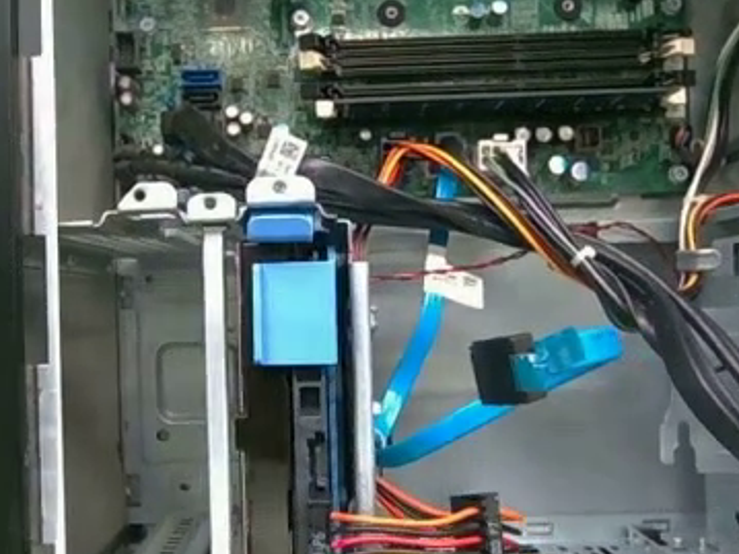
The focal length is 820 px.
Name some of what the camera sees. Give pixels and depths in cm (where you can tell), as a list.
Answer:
- flat light-blue data cable (536, 363)
- drive (295, 324): 20.7 cm
- black plug (490, 540): 21.8 cm

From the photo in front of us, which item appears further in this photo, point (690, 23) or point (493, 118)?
point (690, 23)

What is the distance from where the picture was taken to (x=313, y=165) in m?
0.281

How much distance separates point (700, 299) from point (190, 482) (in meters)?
0.226

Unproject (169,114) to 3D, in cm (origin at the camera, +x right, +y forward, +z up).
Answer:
(-7.6, 30.7, 6.2)

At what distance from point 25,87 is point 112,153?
146 millimetres

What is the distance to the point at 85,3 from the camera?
12.27 inches

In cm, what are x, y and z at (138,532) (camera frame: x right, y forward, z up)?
(-10.0, 34.6, -11.1)

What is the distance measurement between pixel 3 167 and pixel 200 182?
0.108m

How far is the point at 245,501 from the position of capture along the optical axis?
0.210 m

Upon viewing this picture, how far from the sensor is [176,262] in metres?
0.345

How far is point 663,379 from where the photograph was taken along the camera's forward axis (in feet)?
1.223

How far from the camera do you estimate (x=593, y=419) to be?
37.1cm

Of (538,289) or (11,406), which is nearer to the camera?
(11,406)

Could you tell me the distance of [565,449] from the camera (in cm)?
36.9

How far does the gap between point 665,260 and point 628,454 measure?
0.283 ft

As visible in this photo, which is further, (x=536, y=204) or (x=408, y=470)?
(x=408, y=470)

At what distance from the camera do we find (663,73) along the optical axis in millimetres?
343
